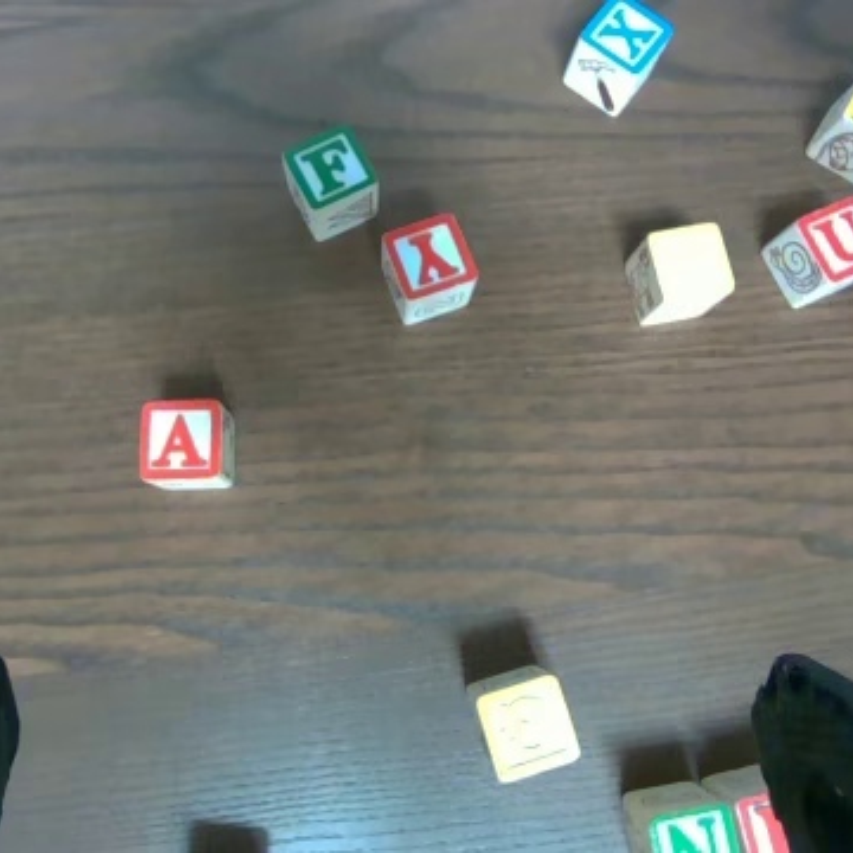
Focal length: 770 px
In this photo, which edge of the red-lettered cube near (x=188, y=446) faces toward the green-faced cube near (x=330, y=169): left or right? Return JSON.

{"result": "right"}

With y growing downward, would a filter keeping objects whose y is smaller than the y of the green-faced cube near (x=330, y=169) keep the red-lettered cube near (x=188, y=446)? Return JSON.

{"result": "no"}

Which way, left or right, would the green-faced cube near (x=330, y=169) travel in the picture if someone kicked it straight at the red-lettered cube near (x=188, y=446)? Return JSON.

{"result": "left"}

